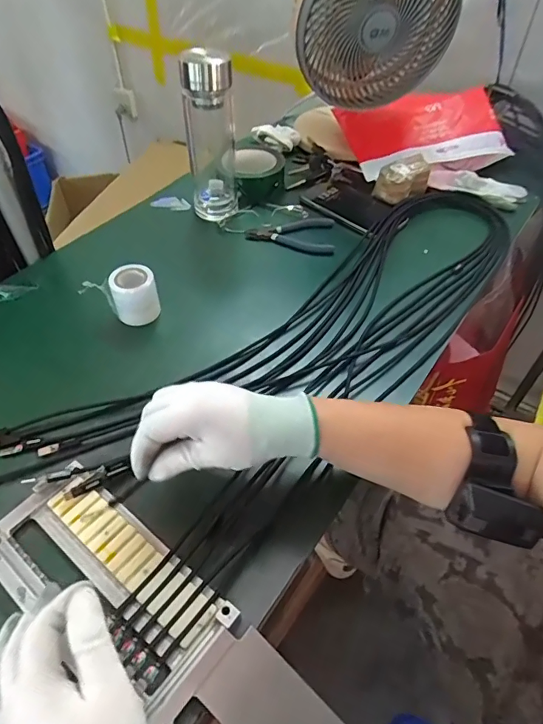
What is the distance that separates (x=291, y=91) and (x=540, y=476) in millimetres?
1121

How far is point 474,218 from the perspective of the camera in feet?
2.320

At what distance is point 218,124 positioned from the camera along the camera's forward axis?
2.149ft

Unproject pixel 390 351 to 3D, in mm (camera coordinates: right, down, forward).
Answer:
(135, -11, 533)

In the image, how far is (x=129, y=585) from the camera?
1.185 feet

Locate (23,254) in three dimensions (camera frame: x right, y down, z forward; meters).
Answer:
(-0.329, -0.142, 0.624)

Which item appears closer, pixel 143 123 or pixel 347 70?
pixel 347 70

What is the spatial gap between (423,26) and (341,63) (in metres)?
0.125

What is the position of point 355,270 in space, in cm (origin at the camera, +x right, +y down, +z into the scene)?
(10.9, -11.9, 61.2)

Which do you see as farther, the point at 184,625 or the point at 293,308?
the point at 293,308

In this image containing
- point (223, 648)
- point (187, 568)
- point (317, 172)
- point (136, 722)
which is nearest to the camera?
point (136, 722)

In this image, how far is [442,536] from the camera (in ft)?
1.344

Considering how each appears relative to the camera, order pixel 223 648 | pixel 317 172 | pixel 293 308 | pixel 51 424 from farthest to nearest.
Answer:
pixel 317 172 > pixel 293 308 > pixel 51 424 > pixel 223 648

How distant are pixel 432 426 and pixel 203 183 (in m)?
0.524

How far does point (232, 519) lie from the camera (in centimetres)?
39.6

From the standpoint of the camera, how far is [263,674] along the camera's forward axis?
0.332m

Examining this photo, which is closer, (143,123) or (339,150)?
(339,150)

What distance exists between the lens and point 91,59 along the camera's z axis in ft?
5.462

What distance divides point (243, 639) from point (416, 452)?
19.0 centimetres

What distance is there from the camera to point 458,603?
0.405m

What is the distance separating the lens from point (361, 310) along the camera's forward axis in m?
0.572

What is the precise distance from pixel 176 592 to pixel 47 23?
79.66 inches

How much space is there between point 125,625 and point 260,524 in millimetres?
124
